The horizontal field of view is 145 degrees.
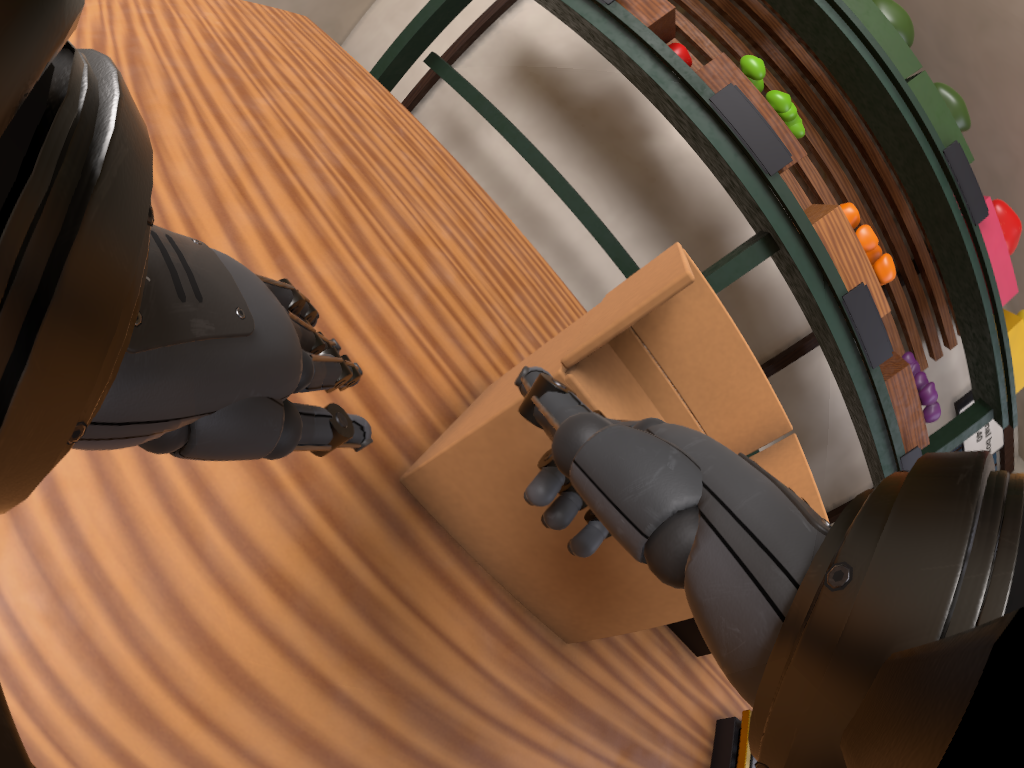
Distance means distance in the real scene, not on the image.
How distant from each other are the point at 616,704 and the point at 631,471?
0.35 meters

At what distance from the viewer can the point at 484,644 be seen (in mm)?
242

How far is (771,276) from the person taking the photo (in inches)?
81.30

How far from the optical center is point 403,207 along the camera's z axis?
46.6cm

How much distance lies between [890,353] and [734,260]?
2.507 ft

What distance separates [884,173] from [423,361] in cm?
267.2

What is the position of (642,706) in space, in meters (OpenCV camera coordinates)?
(0.132, 0.326, 0.303)

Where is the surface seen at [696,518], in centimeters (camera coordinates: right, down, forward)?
(3.6, 2.6, 7.0)

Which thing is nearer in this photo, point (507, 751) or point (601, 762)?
point (507, 751)

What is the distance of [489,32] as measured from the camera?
1.98 m

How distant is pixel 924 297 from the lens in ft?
4.94

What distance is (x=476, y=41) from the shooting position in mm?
2034

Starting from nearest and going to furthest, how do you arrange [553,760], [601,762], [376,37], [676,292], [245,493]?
1. [676,292]
2. [245,493]
3. [553,760]
4. [601,762]
5. [376,37]

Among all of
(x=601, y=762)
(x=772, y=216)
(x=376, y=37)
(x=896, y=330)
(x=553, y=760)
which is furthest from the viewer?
(x=376, y=37)

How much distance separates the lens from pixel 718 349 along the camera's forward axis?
303mm

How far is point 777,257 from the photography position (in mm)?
1445

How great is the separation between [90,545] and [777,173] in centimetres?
166.2

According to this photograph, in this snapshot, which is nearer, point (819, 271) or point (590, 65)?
point (819, 271)

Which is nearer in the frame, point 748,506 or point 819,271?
point 748,506

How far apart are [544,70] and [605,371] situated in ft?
8.73

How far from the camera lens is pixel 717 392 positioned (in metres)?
0.32

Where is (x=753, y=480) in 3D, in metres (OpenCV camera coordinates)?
(0.048, 0.019, 0.069)

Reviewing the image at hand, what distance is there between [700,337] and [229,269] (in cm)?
31.8
